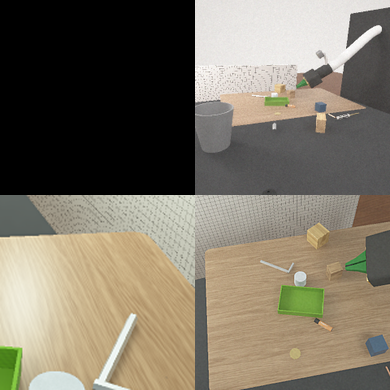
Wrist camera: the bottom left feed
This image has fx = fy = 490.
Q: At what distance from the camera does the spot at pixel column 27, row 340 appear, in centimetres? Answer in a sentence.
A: From the lens, the spot at pixel column 27, row 340 is about 32.5 cm away.
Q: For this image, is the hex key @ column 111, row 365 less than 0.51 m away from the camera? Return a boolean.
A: true
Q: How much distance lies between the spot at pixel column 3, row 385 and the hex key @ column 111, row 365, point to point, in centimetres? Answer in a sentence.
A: The real-world distance between the spot at pixel column 3, row 385 and the hex key @ column 111, row 365 is approximately 6.8 cm.
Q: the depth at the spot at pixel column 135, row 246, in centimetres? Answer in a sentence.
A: The depth of the spot at pixel column 135, row 246 is 46.3 cm.
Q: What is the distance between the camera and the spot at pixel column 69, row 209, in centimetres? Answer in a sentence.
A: The range from the camera to the spot at pixel column 69, row 209 is 124.5 cm.
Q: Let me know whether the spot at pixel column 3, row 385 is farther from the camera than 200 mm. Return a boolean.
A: true
